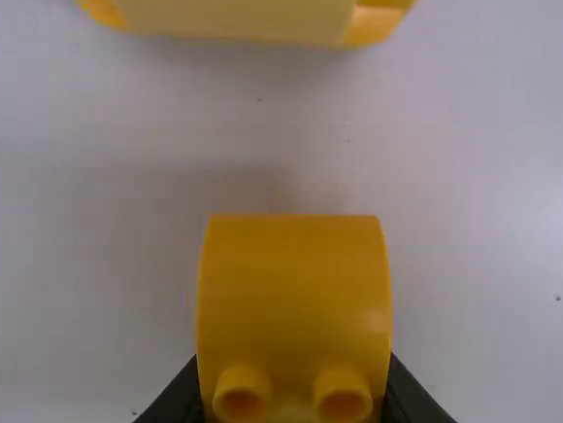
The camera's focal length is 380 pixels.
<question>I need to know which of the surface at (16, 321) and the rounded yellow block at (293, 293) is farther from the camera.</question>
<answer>surface at (16, 321)</answer>
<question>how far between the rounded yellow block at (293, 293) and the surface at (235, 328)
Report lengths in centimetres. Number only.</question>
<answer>1.2</answer>
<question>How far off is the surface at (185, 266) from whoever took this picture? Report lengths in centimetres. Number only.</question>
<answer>9.5</answer>
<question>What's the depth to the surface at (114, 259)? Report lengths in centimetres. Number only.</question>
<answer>9.4</answer>
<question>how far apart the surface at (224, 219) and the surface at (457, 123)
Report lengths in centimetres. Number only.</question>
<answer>5.7</answer>
